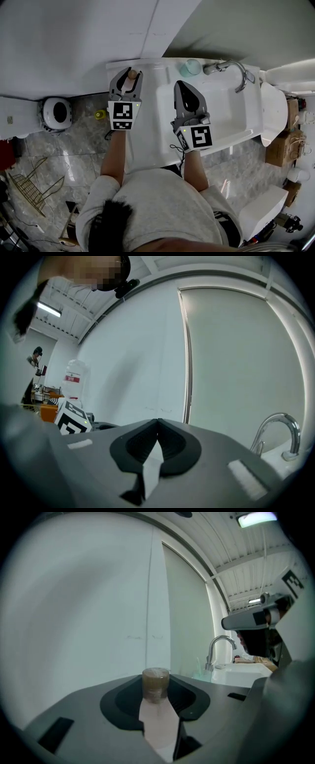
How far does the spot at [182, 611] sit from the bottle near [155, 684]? 70.2cm
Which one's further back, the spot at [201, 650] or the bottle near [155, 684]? the spot at [201, 650]
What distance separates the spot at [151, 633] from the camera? 22.2cm
